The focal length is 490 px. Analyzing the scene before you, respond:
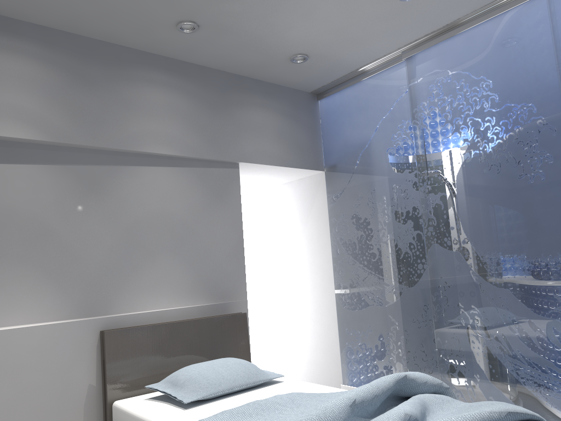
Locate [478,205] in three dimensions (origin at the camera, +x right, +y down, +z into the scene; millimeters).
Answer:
(1343, -35, 3296)

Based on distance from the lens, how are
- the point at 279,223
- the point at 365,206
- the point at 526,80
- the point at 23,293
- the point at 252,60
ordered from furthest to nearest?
the point at 279,223, the point at 365,206, the point at 252,60, the point at 526,80, the point at 23,293

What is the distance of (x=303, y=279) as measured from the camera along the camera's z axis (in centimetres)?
476

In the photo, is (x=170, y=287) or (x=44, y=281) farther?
(x=170, y=287)

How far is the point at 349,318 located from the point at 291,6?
2575mm

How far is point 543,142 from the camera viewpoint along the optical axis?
9.76 feet

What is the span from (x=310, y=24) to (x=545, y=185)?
5.99ft

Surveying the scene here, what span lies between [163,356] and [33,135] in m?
1.58

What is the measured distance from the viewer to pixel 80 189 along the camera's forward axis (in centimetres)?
316

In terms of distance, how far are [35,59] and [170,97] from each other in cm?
92

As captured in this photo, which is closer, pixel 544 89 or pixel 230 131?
pixel 544 89

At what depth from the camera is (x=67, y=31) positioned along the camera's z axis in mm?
3170

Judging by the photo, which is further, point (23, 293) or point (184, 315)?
point (184, 315)

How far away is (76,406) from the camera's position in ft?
9.24

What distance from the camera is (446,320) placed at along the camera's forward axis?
11.4 ft

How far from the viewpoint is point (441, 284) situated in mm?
3508

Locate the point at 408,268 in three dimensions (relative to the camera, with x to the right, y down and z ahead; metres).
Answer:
(0.99, 0.45, 3.76)

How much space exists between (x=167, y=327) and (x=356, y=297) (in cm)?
173

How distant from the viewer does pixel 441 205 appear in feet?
11.5

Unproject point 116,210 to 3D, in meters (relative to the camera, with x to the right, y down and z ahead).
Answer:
(-1.11, 0.00, 3.28)

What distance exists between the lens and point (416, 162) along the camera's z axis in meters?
3.70

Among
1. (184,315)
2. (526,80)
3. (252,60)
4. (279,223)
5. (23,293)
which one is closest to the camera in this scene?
(23,293)

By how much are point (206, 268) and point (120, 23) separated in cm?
178
